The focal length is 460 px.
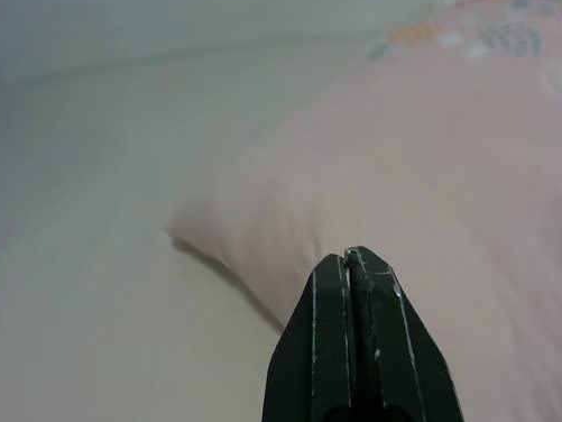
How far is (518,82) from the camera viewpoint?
0.345m

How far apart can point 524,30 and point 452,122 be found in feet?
0.488

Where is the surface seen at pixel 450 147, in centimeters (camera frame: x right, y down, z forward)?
(12.1, -4.6, 31.5)

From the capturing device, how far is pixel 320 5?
84.1cm

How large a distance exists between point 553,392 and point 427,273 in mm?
88

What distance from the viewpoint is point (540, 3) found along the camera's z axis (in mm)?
443

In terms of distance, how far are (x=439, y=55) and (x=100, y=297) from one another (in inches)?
16.14

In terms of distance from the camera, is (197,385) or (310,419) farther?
(197,385)

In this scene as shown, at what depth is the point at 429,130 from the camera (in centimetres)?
33.3

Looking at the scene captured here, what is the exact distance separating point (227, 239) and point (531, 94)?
10.32 inches

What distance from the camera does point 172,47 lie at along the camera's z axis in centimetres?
93.7

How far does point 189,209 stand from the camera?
0.420m

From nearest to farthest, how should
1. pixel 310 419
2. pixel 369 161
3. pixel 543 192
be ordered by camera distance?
pixel 310 419 → pixel 543 192 → pixel 369 161

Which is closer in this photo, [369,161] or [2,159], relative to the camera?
[369,161]

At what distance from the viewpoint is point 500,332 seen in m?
0.233

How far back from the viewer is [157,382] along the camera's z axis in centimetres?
39.2

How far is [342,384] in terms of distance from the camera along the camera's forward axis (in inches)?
2.60

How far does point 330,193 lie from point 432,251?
0.086 metres

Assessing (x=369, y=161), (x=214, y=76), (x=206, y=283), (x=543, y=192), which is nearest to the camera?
(x=543, y=192)

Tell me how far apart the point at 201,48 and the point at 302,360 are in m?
0.937

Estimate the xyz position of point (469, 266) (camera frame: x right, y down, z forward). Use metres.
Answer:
(0.109, 0.032, 0.254)

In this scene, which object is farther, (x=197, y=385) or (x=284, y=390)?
(x=197, y=385)

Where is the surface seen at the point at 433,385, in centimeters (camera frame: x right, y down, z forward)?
(2.3, 2.6, 6.6)
